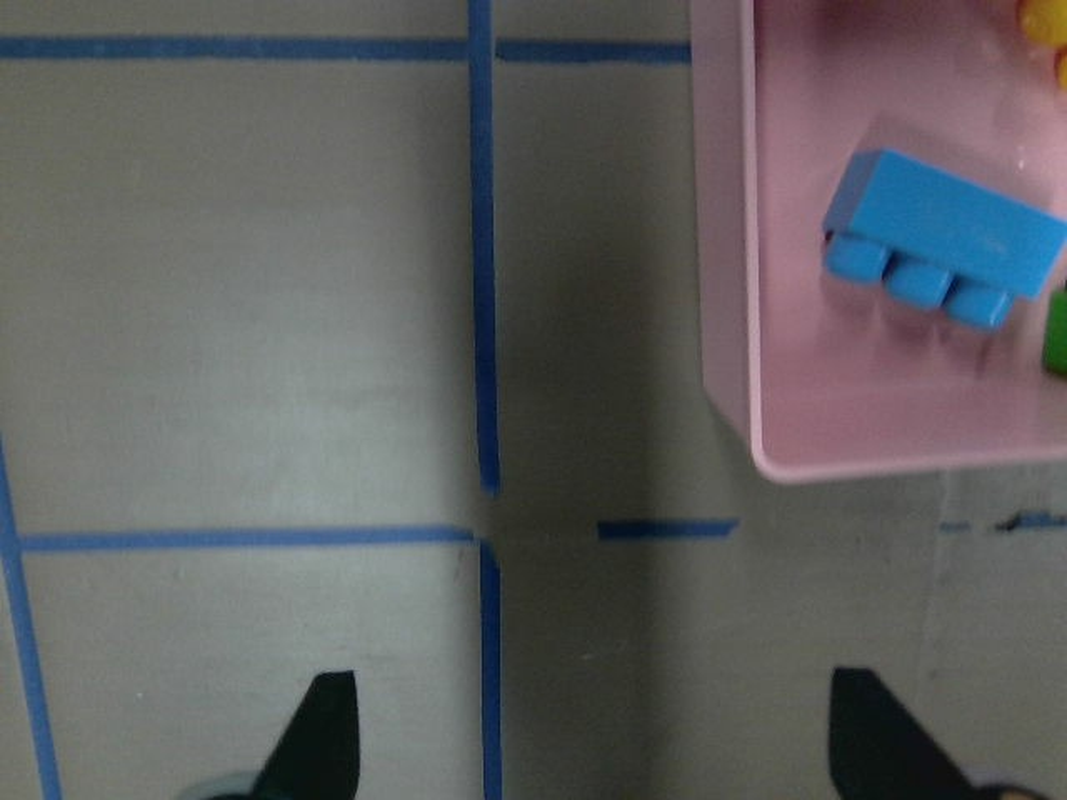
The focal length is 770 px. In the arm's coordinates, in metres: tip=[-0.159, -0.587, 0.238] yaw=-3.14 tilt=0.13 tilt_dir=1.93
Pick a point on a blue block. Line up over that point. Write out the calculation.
Blue block: pixel (954, 245)
Where the gripper would land: (541, 411)
Offset right in the picture: about 0.172 m
Offset up in the picture: about 0.084 m
Picture right, in the arm's axes = (cos(yaw), sin(yaw)) = (cos(-3.14), sin(-3.14)) = (-1.000, -0.002)
Picture up, in the arm's axes = (-sin(yaw), cos(yaw)) = (0.002, -1.000)
Move = offset right * picture right + offset up * picture up = 0.172 * (-1.000, -0.002) + 0.084 * (0.002, -1.000) = (-0.172, -0.084) m
Goal = tip + move = (-0.159, -0.587) + (-0.172, -0.084) = (-0.331, -0.671) m
Length of the move = sqrt((-0.172)^2 + (-0.084)^2) = 0.191 m
Lined up before the move (within 0.02 m)? 0.191 >= 0.02, so no
